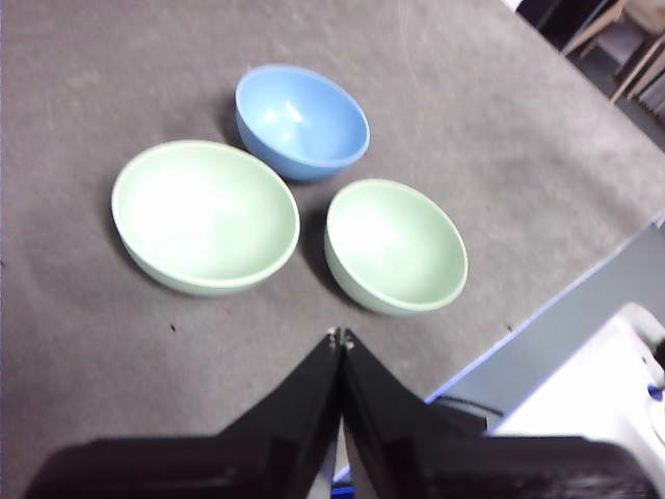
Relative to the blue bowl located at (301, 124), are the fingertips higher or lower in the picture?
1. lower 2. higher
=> 1
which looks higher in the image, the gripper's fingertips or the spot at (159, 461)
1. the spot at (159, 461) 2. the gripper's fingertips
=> 2
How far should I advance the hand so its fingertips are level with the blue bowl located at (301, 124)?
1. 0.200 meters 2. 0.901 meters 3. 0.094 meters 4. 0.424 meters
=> 4
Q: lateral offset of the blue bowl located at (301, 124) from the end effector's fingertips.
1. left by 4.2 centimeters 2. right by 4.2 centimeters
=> 1
